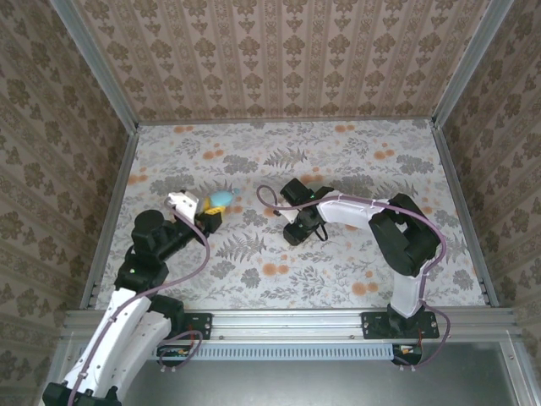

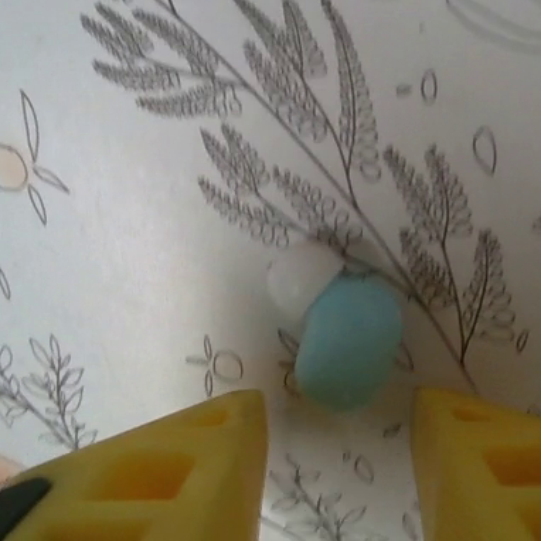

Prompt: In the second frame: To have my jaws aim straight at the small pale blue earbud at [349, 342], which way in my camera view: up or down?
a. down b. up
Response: b

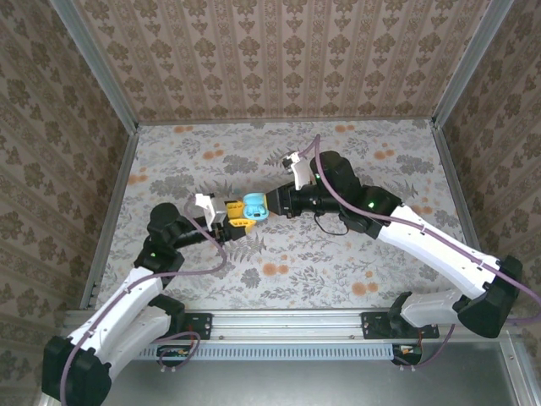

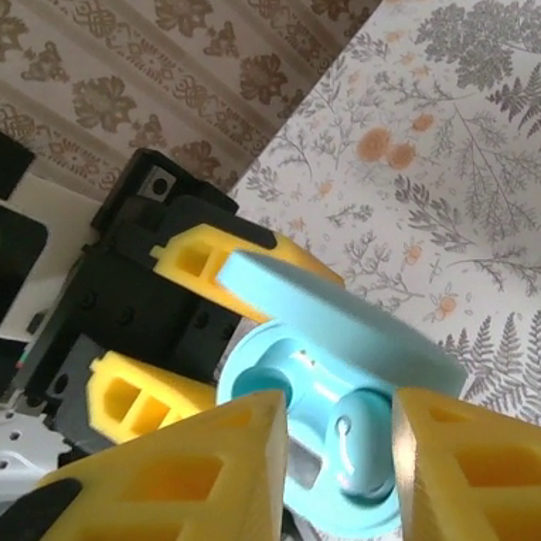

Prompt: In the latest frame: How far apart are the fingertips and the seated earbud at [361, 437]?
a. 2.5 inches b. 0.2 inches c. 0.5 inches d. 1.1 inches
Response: d

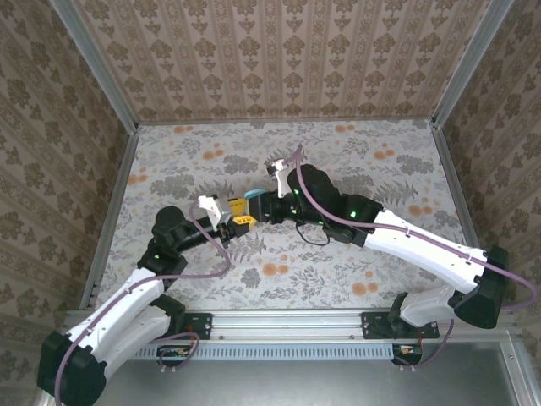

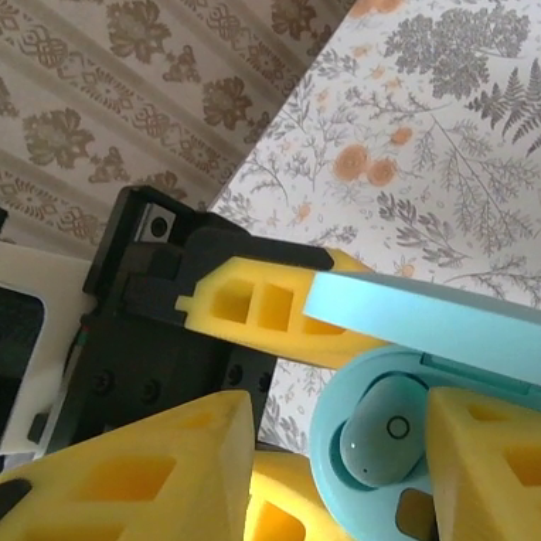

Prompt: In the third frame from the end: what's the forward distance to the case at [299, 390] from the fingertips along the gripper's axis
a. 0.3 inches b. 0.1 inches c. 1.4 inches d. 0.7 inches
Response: c

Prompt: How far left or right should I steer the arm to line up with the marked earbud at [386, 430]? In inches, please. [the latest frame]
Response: 0.4 inches right

